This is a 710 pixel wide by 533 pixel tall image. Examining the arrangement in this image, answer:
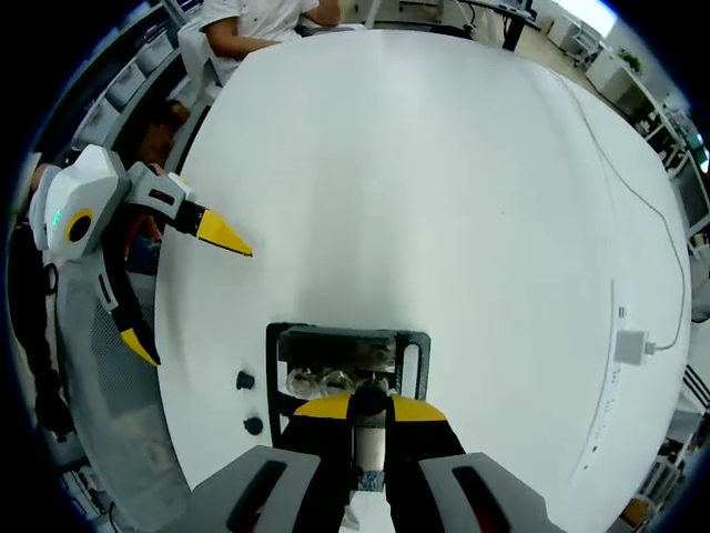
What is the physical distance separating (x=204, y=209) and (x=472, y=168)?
237 millimetres

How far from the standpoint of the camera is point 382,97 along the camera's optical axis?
0.21 metres

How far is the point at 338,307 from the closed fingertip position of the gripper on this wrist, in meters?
0.08

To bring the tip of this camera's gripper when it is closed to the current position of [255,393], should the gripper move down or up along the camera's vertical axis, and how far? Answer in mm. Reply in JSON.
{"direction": "down", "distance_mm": 44}

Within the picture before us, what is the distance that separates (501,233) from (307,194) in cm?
18.4

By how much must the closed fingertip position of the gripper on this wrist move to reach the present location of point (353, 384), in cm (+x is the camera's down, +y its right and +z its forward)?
(0.2, -1.2, 1.1)

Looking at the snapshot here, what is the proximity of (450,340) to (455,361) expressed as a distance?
0.02m

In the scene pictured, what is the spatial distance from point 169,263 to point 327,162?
222 millimetres

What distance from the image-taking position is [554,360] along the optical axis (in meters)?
0.17

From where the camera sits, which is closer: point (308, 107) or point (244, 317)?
point (244, 317)

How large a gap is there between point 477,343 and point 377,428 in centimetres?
10.7

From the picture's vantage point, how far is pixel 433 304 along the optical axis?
186 millimetres

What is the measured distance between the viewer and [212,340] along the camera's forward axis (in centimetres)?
19.6

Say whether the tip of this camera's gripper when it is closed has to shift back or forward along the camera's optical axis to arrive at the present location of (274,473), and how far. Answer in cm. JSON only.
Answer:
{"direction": "back", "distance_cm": 8.2}

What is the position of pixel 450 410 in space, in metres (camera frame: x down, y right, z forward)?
(0.112, 0.074, 0.175)

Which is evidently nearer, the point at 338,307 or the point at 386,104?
the point at 338,307

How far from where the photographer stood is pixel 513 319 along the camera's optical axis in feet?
0.59

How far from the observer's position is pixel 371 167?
8.00 inches

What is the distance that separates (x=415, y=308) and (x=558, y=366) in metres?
0.17

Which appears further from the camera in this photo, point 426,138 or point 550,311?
point 426,138

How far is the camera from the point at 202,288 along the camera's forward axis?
0.664ft

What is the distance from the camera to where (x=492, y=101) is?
0.675 feet

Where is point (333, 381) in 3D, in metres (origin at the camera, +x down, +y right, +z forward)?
(0.062, -0.020, 0.136)

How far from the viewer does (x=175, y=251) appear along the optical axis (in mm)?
211

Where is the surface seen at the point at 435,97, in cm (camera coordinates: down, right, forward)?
(-22.2, 8.3, 21.0)
